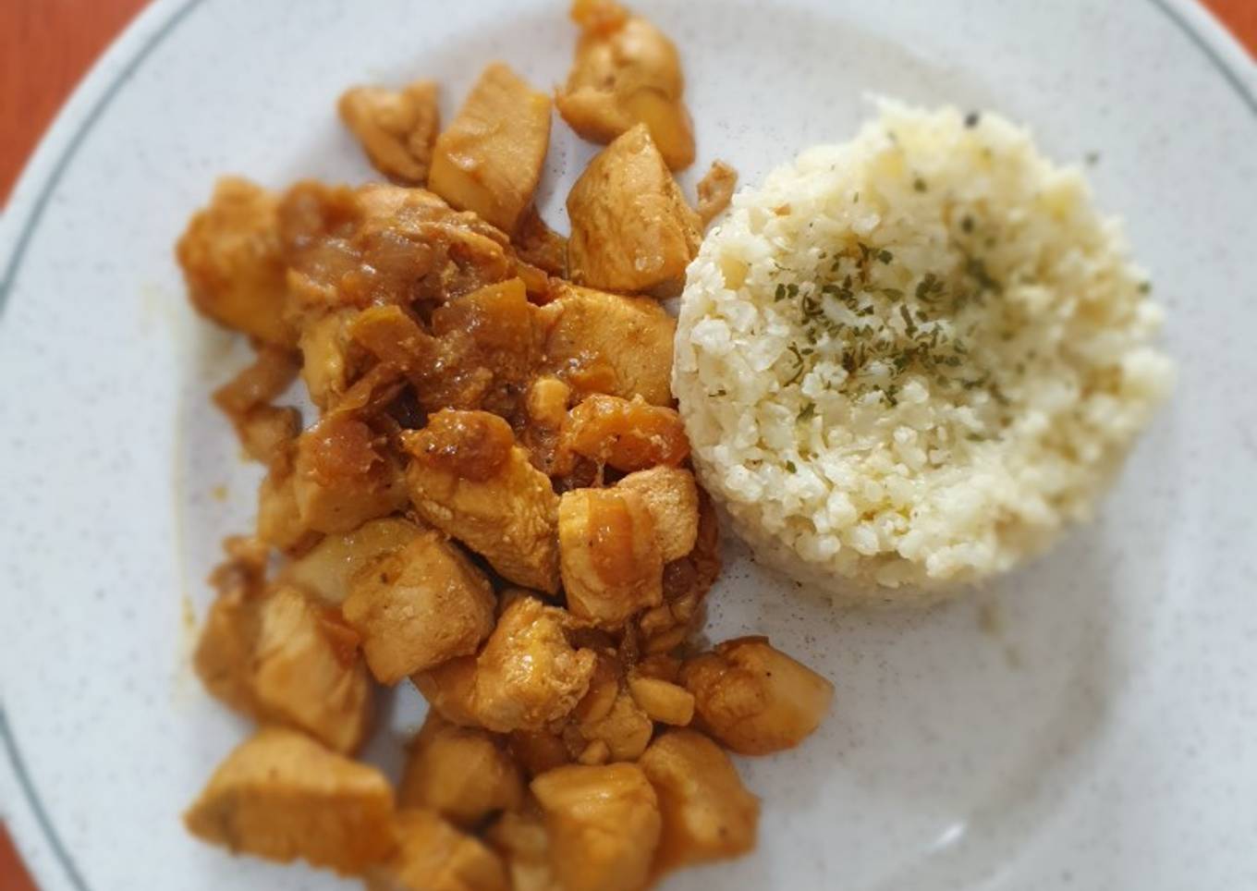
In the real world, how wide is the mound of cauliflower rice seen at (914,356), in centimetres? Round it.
Best guess: 8 cm.
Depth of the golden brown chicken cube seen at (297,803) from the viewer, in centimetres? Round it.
Its depth is about 21 cm.
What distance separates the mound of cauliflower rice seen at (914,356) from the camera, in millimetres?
Looks like 263 mm.
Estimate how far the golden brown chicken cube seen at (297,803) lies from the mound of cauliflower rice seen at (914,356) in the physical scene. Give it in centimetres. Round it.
Just about 13 cm.
